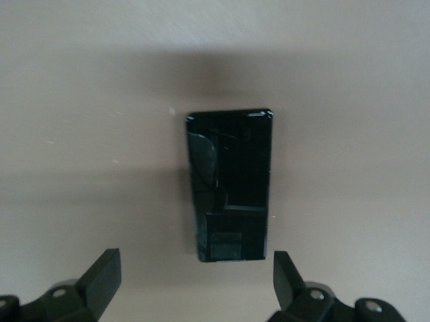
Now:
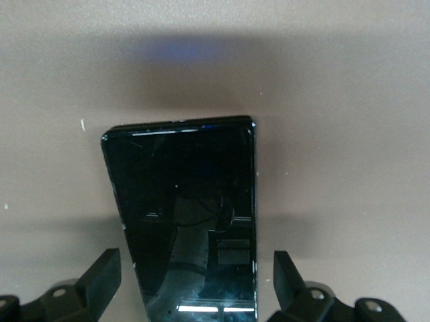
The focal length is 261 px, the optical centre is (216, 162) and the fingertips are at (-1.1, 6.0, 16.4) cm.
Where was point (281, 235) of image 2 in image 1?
[285, 189]
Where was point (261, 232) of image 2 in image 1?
[272, 186]
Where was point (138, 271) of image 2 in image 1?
[197, 210]
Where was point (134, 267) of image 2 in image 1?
[194, 209]
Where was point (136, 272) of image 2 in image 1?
[196, 211]
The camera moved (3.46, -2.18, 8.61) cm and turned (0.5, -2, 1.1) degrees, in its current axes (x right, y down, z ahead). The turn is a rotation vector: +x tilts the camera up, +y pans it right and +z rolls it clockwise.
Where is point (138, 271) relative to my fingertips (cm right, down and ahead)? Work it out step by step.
In image 1: (197, 210)
Lens distortion: small
Without the rotation = (197, 210) rotated by (-0.5, 2, -1.1) degrees = (207, 213)
Disparity in x = 207 - 138 = 69 px
Pixels from centre = 207 - 216 = -9 px
Depth = (focal length · move right - pixels from centre · move ahead) / disparity = (261 · 3.46 - (-9) · 8.61) / 69 = (903.06 - (-77.49)) / 69 = 980.55 / 69 = 14.2 cm
Right of the camera = (x - centre x) · depth / focal length = (138 - 216) · 14.2 / 261 = -4.2 cm
Down from the camera = (y - centre y) · depth / focal length = (271 - 162) · 14.2 / 261 = 5.9 cm
Offset = (right, down, depth) - fingertips = (-4.2, 5.9, 14.2) - (-1.1, 6.0, 16.4) = (-3.1, -0.1, -2.2) cm
Between the fingers? maybe
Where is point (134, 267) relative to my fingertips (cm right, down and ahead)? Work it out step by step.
In image 1: (194, 209)
Lens distortion: small
Without the rotation = (194, 209) rotated by (-0.5, 2, -1.1) degrees = (204, 212)
Disparity in x = 204 - 134 = 70 px
Pixels from centre = 204 - 216 = -12 px
Depth = (focal length · move right - pixels from centre · move ahead) / disparity = (261 · 3.46 - (-12) · 8.61) / 70 = (903.06 - (-103.32)) / 70 = 1006.38 / 70 = 14.4 cm
Right of the camera = (x - centre x) · depth / focal length = (134 - 216) · 14.4 / 261 = -4.5 cm
Down from the camera = (y - centre y) · depth / focal length = (267 - 162) · 14.4 / 261 = 5.8 cm
Offset = (right, down, depth) - fingertips = (-4.5, 5.8, 14.4) - (-1.1, 6.0, 16.4) = (-3.4, -0.2, -2.0) cm
Between the fingers? maybe
